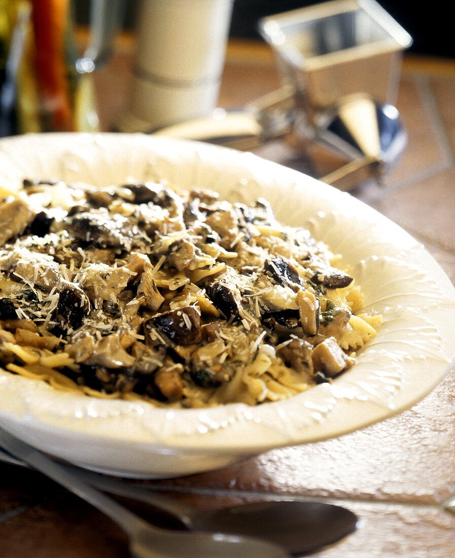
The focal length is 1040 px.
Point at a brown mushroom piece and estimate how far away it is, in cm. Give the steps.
Location: (98, 228)
Edges: (56, 222), (131, 235)
Size in pixels = √((131 - 56)² + (235 - 222)²) = 76 px
True size ≈ 4.5 cm
Depth = focal length · true size / size in pixels = 1040 · 4.5 / 76 = 61.6 cm
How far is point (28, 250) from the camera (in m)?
0.599
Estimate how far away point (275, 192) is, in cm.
72.7
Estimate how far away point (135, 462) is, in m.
0.522
